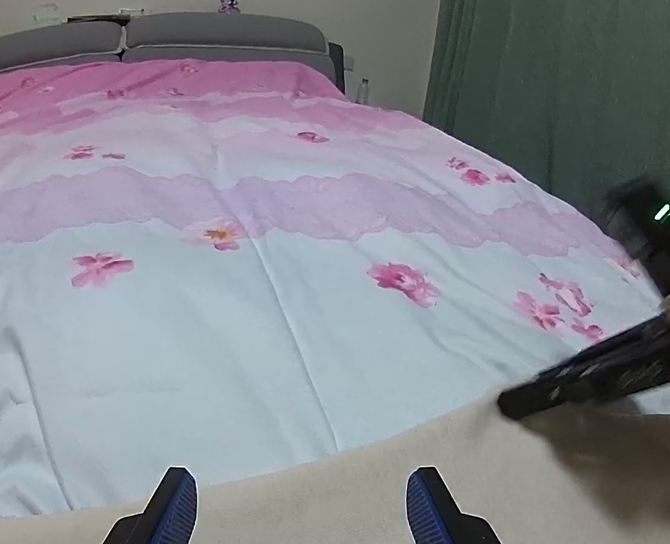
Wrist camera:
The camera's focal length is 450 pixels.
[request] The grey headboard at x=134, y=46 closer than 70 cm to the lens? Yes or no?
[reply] no
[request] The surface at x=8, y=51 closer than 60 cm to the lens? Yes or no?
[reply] no
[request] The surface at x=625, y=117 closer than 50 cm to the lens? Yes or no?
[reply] no
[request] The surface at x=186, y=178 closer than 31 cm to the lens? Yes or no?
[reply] no
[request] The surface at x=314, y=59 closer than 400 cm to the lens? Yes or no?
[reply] yes
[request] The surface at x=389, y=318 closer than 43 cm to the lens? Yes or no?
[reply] yes
